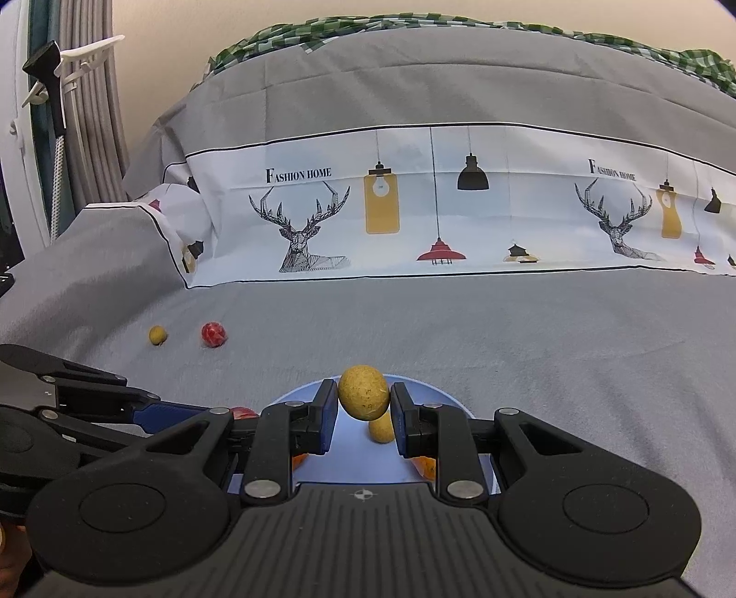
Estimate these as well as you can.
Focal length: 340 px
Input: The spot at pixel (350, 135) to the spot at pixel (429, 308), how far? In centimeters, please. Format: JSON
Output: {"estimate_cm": 36.4}
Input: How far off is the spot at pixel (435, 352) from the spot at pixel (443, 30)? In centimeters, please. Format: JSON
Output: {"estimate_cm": 60.5}
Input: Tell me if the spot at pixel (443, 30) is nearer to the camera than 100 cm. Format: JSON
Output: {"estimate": true}
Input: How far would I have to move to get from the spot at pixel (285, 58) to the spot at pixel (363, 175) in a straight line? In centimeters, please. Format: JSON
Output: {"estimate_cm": 31.4}
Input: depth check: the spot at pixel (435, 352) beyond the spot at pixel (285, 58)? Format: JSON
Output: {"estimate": false}
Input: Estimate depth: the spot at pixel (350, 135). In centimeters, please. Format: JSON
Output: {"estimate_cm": 57.7}
